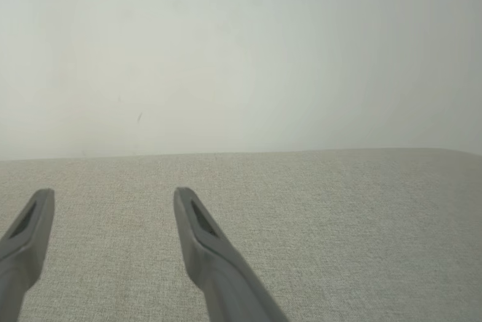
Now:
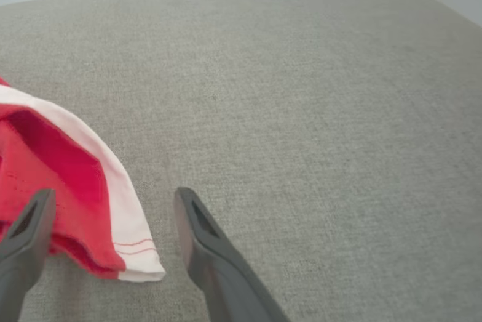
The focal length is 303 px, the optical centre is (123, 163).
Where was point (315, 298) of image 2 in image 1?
out of view
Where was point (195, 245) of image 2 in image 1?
on the gripper
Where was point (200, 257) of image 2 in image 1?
on the gripper
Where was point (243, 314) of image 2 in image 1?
on the gripper
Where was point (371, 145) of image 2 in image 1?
out of view
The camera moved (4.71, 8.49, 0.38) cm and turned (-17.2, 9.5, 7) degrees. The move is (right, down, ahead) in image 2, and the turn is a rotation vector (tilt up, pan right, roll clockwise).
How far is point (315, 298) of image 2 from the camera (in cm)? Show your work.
Match in image 1: out of view, so can't triangulate
Depth ≈ 11.9 cm
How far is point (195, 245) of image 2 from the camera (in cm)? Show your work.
Match in image 1: it moves with the camera, so can't triangulate
Depth ≈ 8.2 cm
